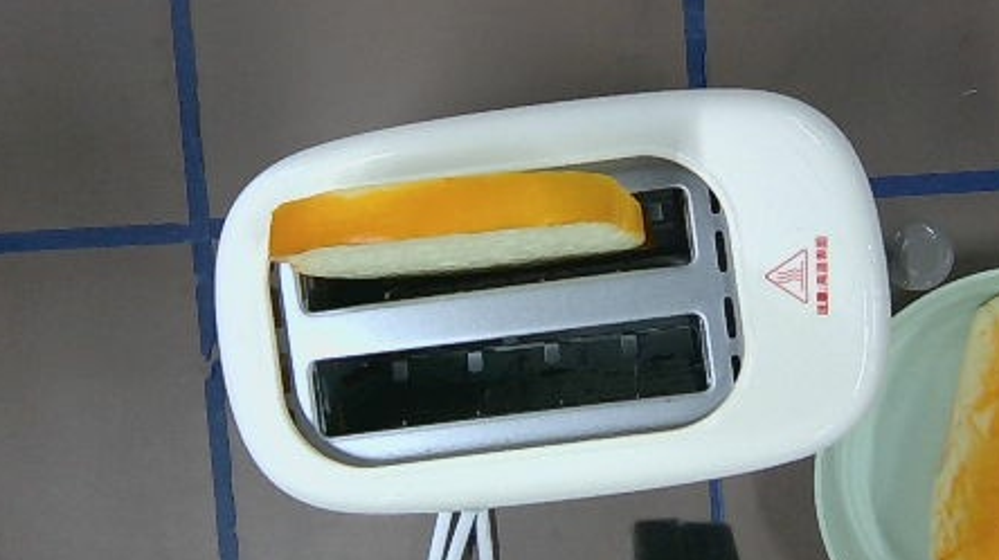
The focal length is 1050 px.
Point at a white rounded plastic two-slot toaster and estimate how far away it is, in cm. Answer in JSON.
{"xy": [716, 349], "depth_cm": 34.0}
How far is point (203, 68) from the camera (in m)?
0.501
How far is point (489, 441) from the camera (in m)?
0.344
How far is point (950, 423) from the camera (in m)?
0.499
